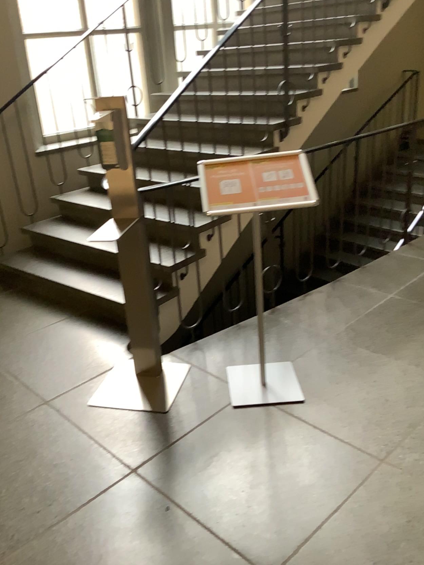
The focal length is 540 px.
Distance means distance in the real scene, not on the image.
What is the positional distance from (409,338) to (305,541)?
1.47m

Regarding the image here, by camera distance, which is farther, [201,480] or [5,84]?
[5,84]

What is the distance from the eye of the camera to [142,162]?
14.0ft

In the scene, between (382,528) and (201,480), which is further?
(201,480)

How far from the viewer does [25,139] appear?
14.2 ft

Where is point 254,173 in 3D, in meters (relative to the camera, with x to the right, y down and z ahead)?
(0.18, -0.45, 2.21)

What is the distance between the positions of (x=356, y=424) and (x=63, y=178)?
3515mm

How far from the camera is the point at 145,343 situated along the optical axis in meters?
2.61

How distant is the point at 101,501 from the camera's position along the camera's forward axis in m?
1.98

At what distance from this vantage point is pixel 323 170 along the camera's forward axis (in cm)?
340

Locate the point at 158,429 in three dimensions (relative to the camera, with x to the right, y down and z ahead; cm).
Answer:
(-23, 64, 234)

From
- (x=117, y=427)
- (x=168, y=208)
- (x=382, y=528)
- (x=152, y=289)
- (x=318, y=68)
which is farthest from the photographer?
(x=318, y=68)

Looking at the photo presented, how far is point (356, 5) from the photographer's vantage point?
4.26 meters

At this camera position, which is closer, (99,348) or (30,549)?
(30,549)

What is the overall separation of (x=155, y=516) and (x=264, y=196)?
1266 mm

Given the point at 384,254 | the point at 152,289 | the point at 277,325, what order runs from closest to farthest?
the point at 152,289, the point at 277,325, the point at 384,254

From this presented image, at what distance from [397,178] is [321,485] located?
105 inches

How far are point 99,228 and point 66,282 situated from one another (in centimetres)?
57

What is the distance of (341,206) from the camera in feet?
11.9

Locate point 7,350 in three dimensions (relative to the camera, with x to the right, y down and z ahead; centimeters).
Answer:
(-117, 39, 308)

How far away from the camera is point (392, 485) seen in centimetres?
196

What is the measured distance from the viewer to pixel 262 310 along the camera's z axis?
327 centimetres

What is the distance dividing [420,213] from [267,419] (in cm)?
246
